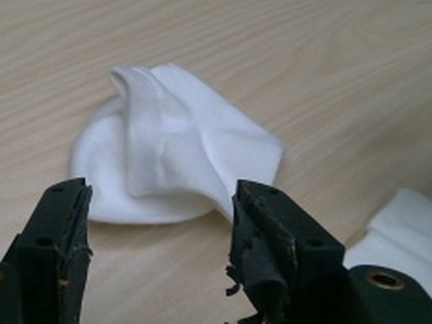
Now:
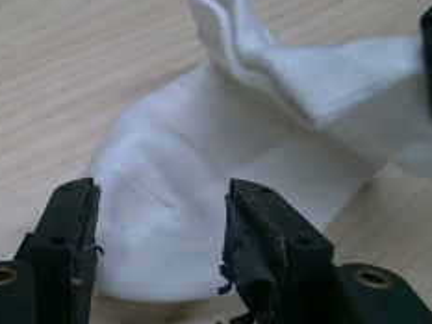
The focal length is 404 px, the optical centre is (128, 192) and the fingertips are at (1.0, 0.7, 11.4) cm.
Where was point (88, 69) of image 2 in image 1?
[65, 84]
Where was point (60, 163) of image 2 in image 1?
[46, 151]
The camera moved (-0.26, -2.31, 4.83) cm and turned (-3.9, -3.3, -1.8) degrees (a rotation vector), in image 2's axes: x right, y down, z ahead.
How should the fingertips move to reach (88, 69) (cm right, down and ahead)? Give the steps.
Same point in image 1: (65, 84)
Lens distortion: small
Without the rotation = (65, 84) rotated by (3.9, 3.3, 1.8) degrees = (91, 53)
Shift in y = 53 − 69 = -16 px
Pixels from centre = 53 − 192 = -139 px
Depth = (focal length × move down − pixels from centre × move ahead) / shift = (404 × (-2.31) − (-139) × 4.83) / (-16) = (-933.24 − (-671.37)) / (-16) = -261.87 / (-16) = 16.4 cm
Right of the camera = (x − centre x) × depth / focal length = (88 − 128) × 16.4 / 404 = -1.6 cm
Down from the camera = (y − centre y) × depth / focal length = (69 − 192) × 16.4 / 404 = -5.0 cm
Offset = (right, down, depth) − fingertips = (-1.6, -5.0, 16.4) − (1.0, 0.7, 11.4) = (-2.6, -5.7, 5.0) cm
Between the fingers? no
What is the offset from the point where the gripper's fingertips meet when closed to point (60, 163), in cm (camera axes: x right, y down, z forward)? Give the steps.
Same point in image 1: (46, 151)
Lens distortion: small
Without the rotation = (46, 151) rotated by (3.9, 3.3, 1.8) degrees = (71, 121)
Shift in y = 121 − 163 = -42 px
Pixels from centre = 121 − 192 = -71 px
Depth = (focal length × move down − pixels from centre × move ahead) / shift = (404 × (-2.31) − (-71) × 4.83) / (-42) = (-933.24 − (-342.93)) / (-42) = -590.31 / (-42) = 14.1 cm
Right of the camera = (x − centre x) × depth / focal length = (60 − 128) × 14.1 / 404 = -2.4 cm
Down from the camera = (y − centre y) × depth / focal length = (163 − 192) × 14.1 / 404 = -1.0 cm
Offset = (right, down, depth) − fingertips = (-2.4, -1.0, 14.1) − (1.0, 0.7, 11.4) = (-3.4, -1.7, 2.7) cm
Between the fingers? no
